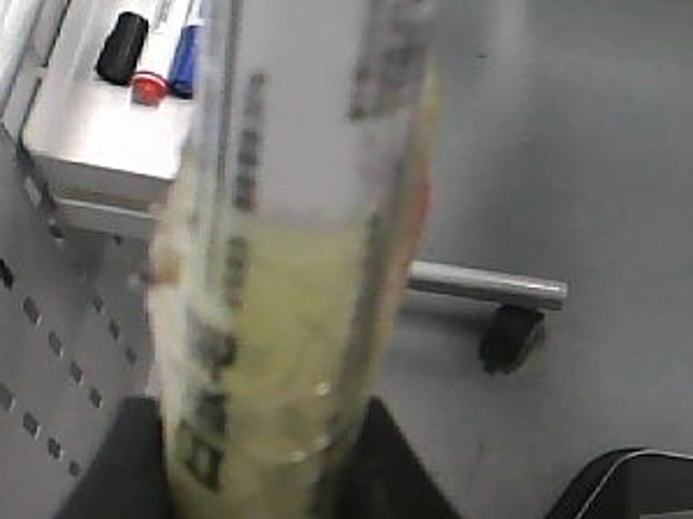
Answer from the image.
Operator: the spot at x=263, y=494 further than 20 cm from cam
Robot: no
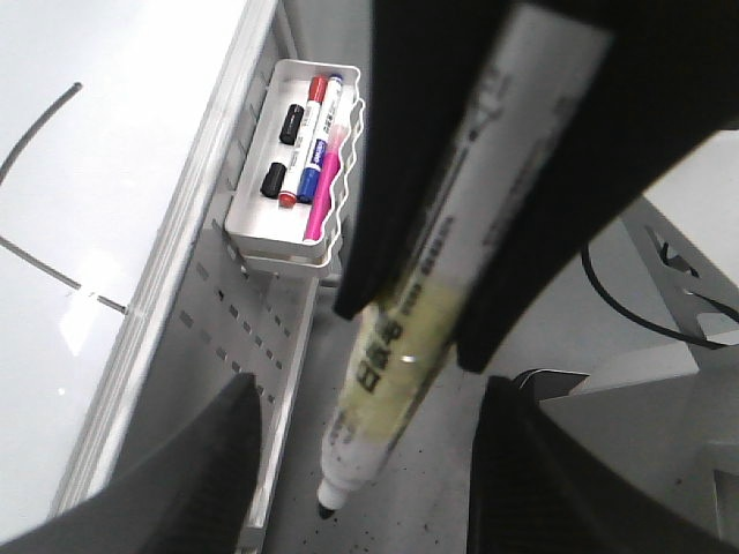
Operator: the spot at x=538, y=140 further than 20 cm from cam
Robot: no
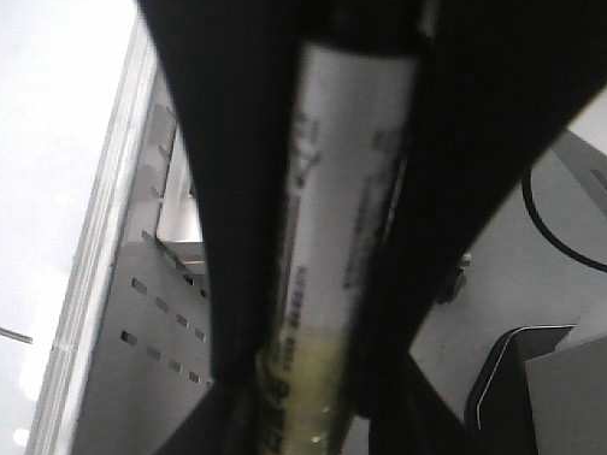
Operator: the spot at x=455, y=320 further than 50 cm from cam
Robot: yes
